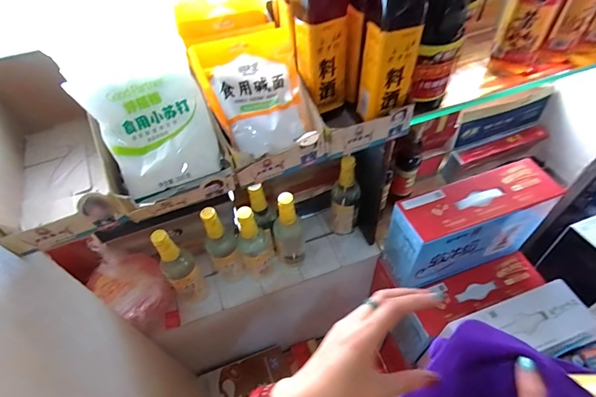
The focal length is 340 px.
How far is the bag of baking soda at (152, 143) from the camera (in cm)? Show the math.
Edges: (96, 78), (140, 199)
True size ~ 16.4 cm
Size in pixels = sqrt((140 - 96)**2 + (199 - 78)**2) = 129 px
Depth = focal length * true size / size in pixels = 340 * 16.4 / 129 = 43.2 cm
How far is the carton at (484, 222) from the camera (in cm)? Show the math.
Edges: (381, 253), (564, 187)
True size ~ 43.0 cm
Size in pixels = sqrt((564 - 381)**2 + (253 - 187)**2) = 195 px
Depth = focal length * true size / size in pixels = 340 * 43.0 / 195 = 75.0 cm
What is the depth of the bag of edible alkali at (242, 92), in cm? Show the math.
Edges: (236, 35), (265, 155)
True size ~ 16.7 cm
Size in pixels = sqrt((265 - 236)**2 + (155 - 35)**2) = 123 px
Depth = focal length * true size / size in pixels = 340 * 16.7 / 123 = 46.2 cm
